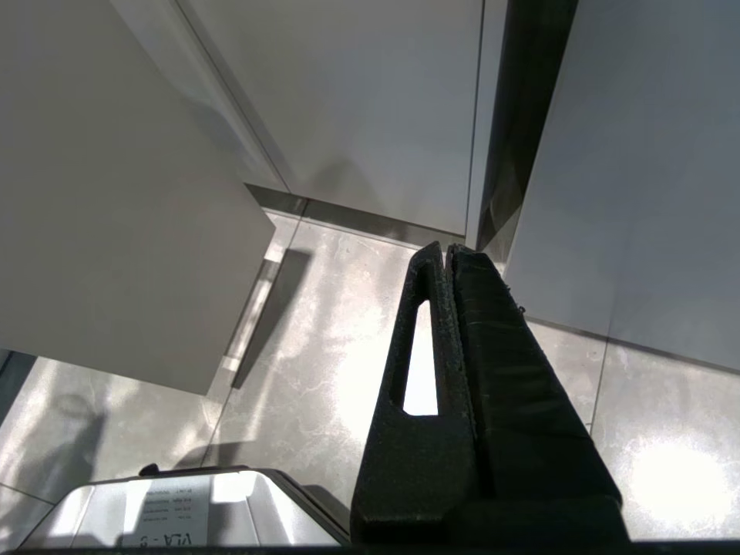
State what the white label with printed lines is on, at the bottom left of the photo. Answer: The white label is on the shiny, light-coloured casing at the bottom left.
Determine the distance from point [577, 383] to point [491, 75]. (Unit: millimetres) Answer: 515
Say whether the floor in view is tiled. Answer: Yes, the floor is covered in tiles.
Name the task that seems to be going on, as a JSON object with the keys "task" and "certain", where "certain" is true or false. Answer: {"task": "opening or closing a cabinet door", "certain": false}
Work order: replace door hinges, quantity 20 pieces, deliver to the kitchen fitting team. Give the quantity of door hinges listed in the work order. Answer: 20 pieces
